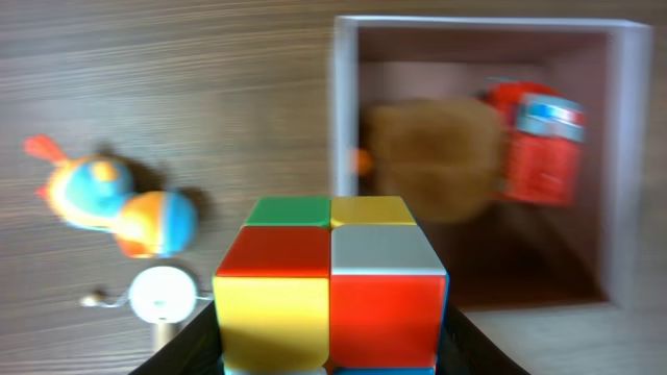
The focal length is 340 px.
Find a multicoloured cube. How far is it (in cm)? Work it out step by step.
Location: (331, 295)
Endpoints: (214, 284), (447, 286)
Span in the image = √((447 - 214)² + (286 - 284)²) = 233 px
Real span ≈ 5.0 cm
Distance from the camera = focal length · real span / span in the image = 340 · 5.0 / 233 = 7.3 cm
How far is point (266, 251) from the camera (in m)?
0.08
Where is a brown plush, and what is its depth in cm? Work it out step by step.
Location: (434, 139)
Endpoints: (375, 162), (501, 159)
Span in the image = √((501 - 375)² + (162 - 159)²) = 126 px
Real span ≈ 8.6 cm
Distance from the camera = focal length · real span / span in the image = 340 · 8.6 / 126 = 23.2 cm
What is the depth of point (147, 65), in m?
0.27
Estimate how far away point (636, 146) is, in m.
0.32
